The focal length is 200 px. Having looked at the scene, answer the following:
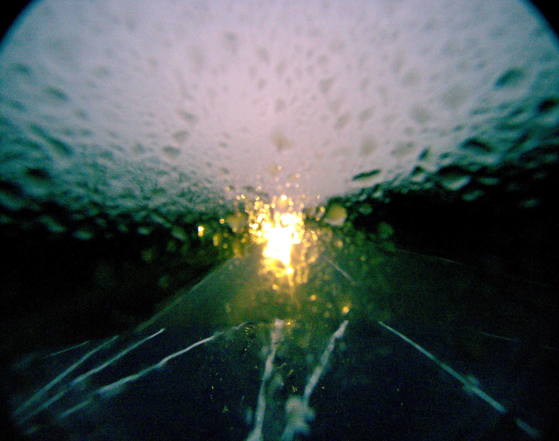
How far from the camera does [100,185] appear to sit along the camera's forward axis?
37730 mm

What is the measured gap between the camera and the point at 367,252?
968cm

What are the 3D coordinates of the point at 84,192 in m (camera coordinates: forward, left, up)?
(36.20, 36.21, 5.57)

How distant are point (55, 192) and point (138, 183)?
1654 cm

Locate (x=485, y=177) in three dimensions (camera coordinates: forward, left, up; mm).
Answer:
(10465, -10948, 2390)

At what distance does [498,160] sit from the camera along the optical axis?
31.3 ft

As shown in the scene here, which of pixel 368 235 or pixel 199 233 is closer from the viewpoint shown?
pixel 199 233

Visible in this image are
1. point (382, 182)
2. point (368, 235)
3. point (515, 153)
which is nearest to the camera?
point (515, 153)

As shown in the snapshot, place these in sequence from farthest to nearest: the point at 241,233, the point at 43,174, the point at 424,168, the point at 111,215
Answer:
the point at 43,174, the point at 241,233, the point at 424,168, the point at 111,215

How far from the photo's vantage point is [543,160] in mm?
9064

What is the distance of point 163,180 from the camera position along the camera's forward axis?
5405cm

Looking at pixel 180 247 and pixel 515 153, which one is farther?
pixel 180 247

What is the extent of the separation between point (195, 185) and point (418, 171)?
60.9 m

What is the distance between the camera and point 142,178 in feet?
152

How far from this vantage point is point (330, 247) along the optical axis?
11834 mm

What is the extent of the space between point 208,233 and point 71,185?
3881 cm

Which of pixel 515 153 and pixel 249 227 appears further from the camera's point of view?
pixel 249 227

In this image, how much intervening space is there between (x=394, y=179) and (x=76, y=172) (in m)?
54.1

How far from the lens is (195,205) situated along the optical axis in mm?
61969

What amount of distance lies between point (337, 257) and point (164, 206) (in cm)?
6245

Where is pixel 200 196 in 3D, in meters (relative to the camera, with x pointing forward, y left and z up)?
(63.30, 25.68, 8.32)

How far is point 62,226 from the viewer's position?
12865 mm

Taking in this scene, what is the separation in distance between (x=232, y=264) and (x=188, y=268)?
1.62 meters
